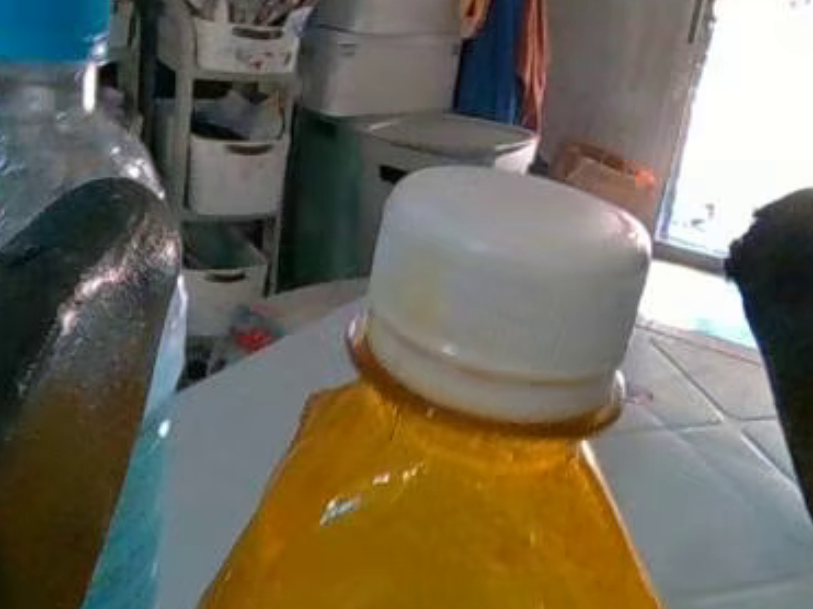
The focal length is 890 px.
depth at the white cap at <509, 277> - 8 centimetres
